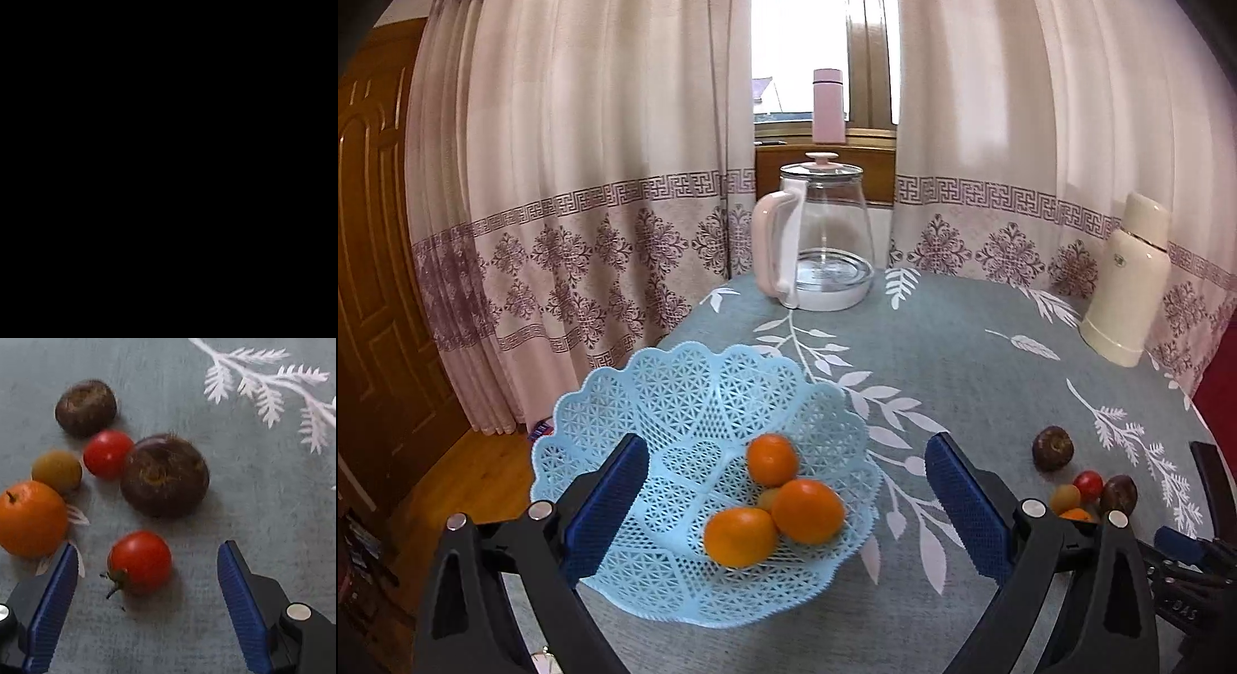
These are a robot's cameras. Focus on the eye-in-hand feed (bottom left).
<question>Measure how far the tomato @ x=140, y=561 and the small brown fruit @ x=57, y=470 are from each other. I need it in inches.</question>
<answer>3.0 inches</answer>
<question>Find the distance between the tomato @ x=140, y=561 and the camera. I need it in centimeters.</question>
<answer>13.2 centimeters</answer>
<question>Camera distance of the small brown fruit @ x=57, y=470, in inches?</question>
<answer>7.0 inches</answer>
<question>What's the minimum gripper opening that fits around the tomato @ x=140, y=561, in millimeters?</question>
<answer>28 millimeters</answer>
